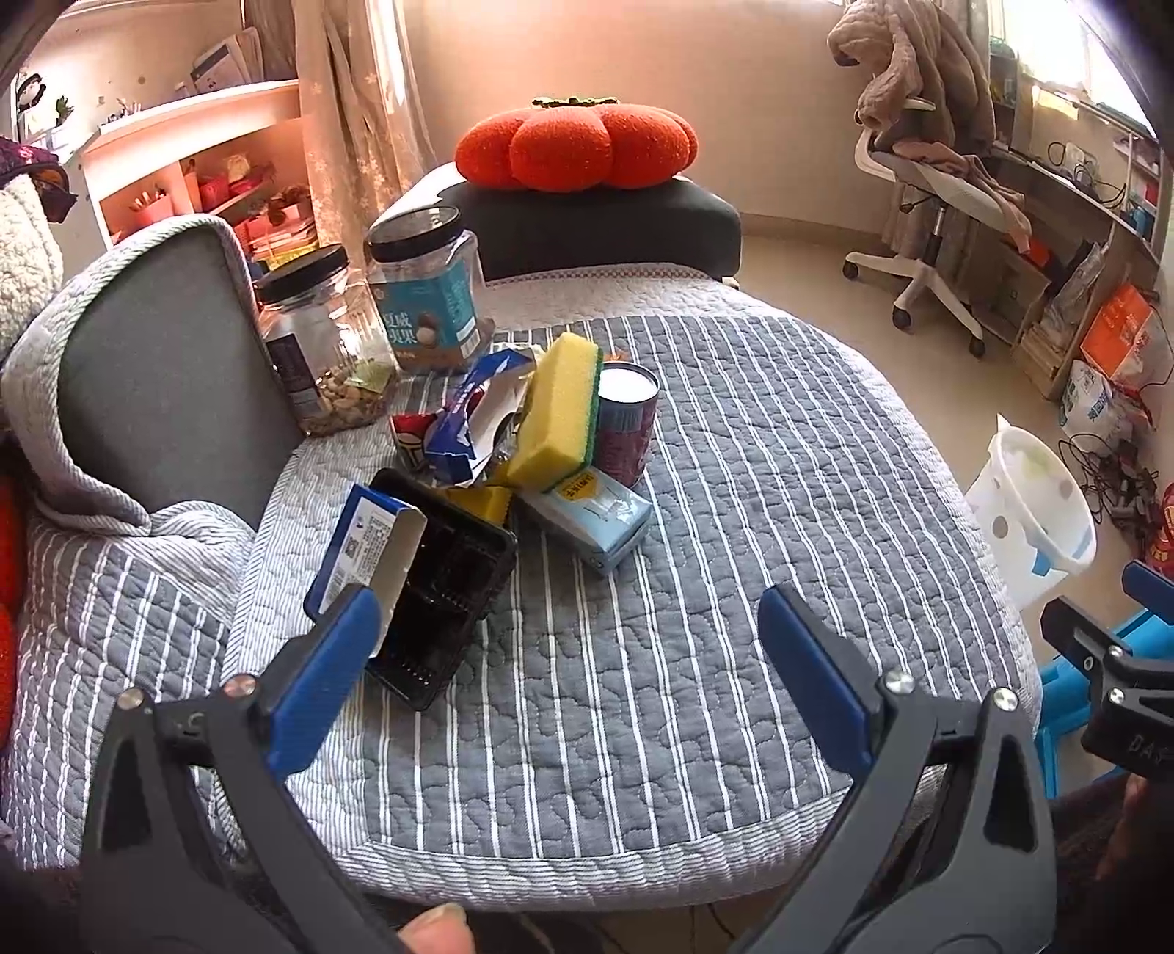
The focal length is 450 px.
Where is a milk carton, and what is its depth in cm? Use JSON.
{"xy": [595, 518], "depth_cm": 28.3}
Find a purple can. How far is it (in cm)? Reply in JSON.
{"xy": [628, 426], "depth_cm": 29.8}
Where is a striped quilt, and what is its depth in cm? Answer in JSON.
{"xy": [661, 588], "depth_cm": 28.7}
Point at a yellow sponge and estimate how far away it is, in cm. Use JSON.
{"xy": [557, 412], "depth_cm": 25.1}
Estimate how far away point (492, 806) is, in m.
0.193
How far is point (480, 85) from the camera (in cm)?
108.4
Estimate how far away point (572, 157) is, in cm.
46.0
